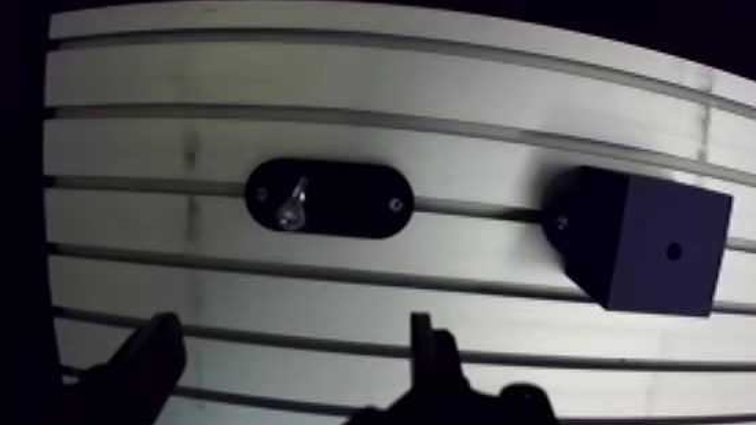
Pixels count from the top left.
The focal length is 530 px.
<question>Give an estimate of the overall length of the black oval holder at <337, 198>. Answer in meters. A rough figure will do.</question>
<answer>0.10 metres.</answer>
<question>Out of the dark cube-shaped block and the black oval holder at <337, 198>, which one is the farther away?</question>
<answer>The black oval holder.</answer>
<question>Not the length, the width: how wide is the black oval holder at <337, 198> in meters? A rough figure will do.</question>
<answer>0.04 metres.</answer>
